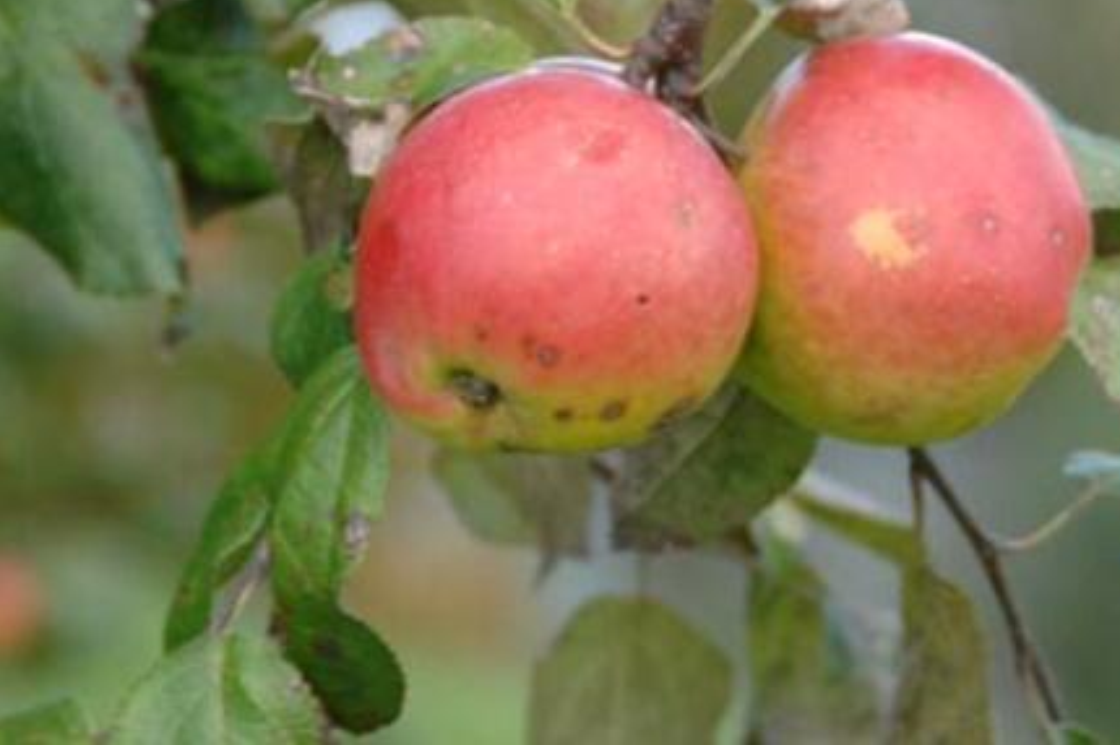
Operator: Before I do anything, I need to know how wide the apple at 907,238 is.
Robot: 69 millimetres
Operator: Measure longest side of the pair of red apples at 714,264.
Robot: 124 millimetres
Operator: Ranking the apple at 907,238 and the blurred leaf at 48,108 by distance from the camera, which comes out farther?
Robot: the blurred leaf
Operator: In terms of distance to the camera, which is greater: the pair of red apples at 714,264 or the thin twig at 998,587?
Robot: the thin twig
